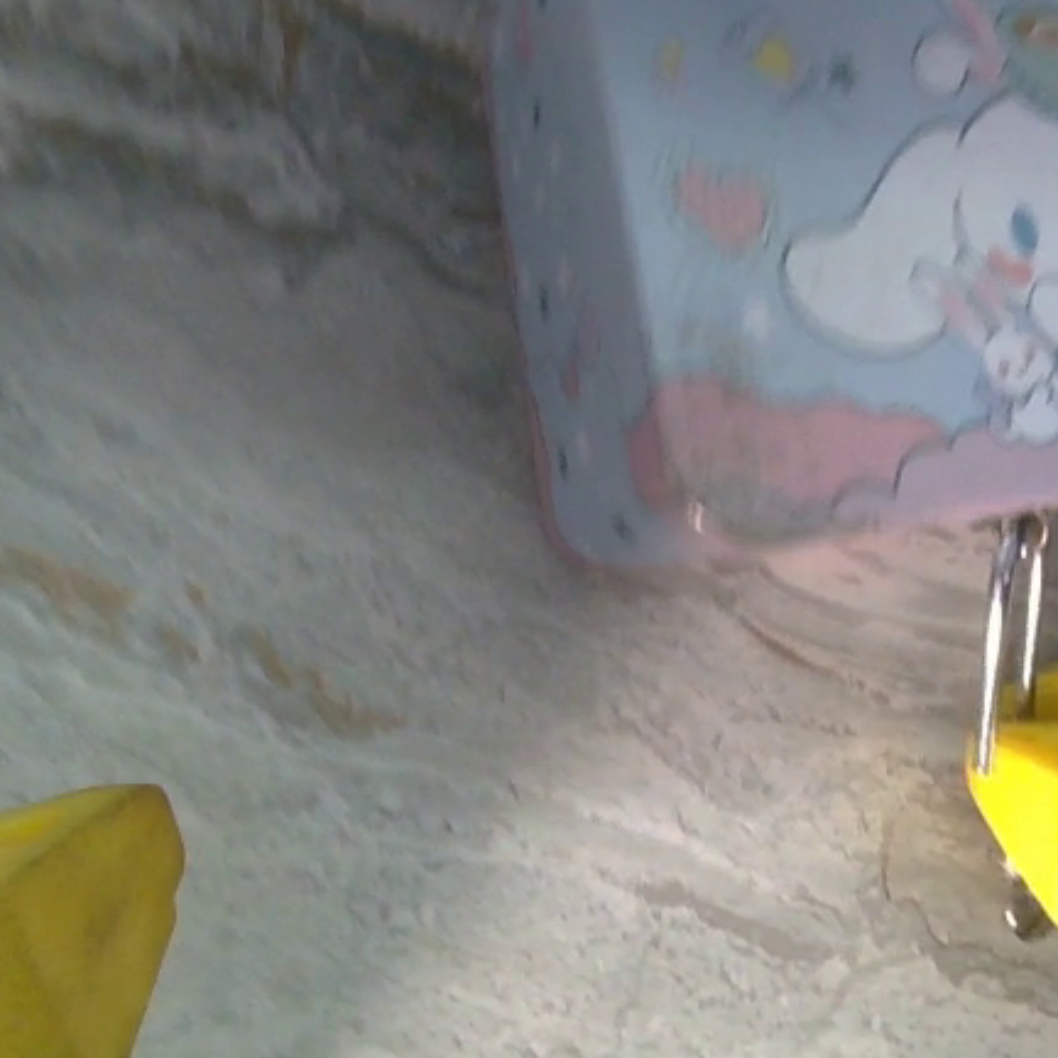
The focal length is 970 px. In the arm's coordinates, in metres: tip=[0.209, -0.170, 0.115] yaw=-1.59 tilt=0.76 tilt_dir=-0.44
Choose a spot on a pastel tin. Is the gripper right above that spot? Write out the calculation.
Pastel tin: pixel (946, 253)
Going straight down, the gripper lands at: (461, 768)
Error right in the picture ≈ 0.059 m
Error up in the picture ≈ 0.082 m
Picture right, in the arm's axes = (cos(yaw), sin(yaw)) = (cos(-1.59), sin(-1.59)) = (-0.019, -1.000)
Picture up, in the arm's axes = (-sin(yaw), cos(yaw)) = (1.000, -0.019)
Move = error right × picture right + error up × picture up = 0.059 × (-0.019, -1.000) + 0.082 × (1.000, -0.019) = (0.081, -0.061) m
New position = tip + move = (0.209, -0.170) + (0.081, -0.061) = (0.290, -0.231) m
Length of the move = √(0.081² + (-0.061)²) = 0.101 m
Lined up (within 0.02 m)? 0.101 ≥ 0.02, so no
